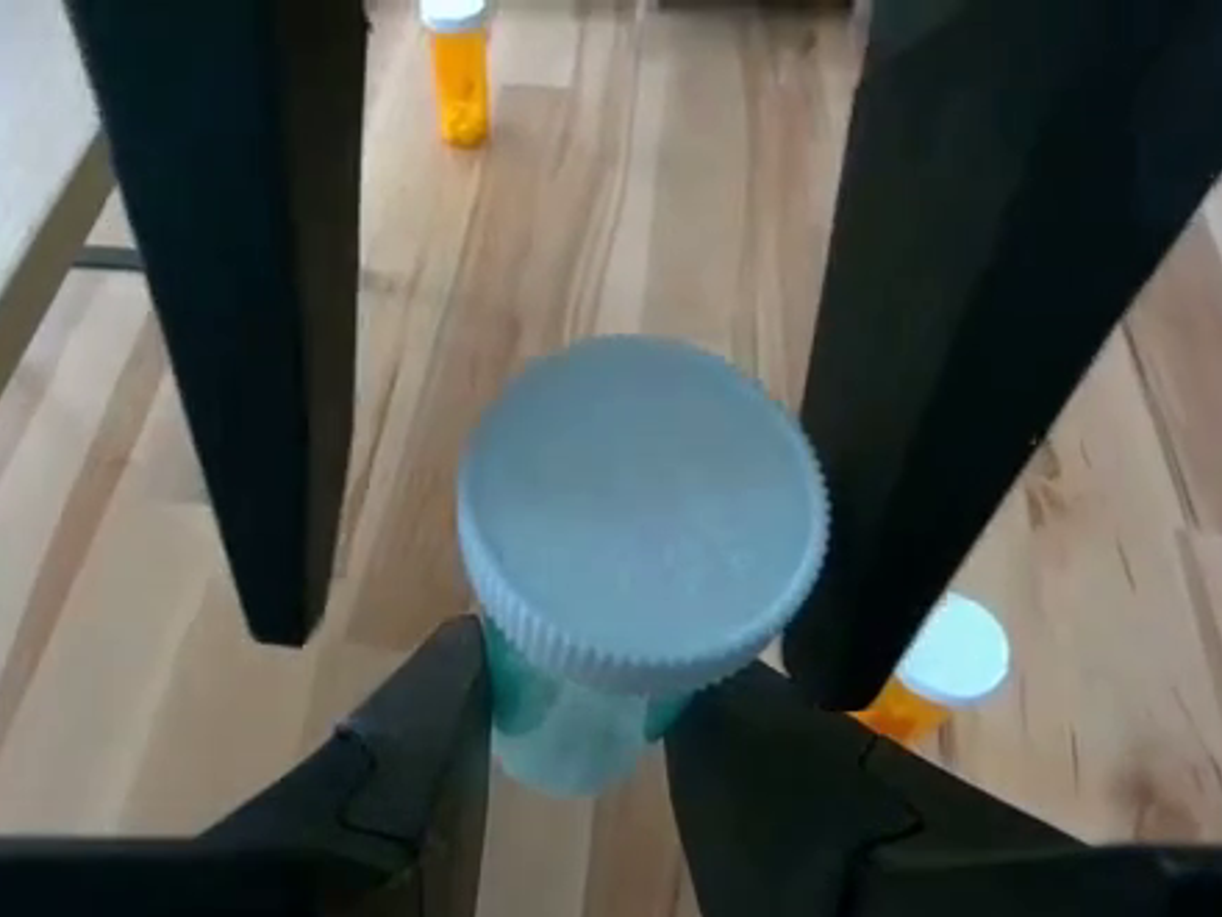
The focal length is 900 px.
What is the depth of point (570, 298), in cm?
35.2
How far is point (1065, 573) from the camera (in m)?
0.281
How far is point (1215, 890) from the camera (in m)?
0.036
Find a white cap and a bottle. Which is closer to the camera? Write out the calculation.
White cap: at (642, 484), depth: about 6.9 cm
Bottle: at (456, 54), depth: about 37.0 cm
Depths: 6.9 < 37.0
Closer to the camera: white cap
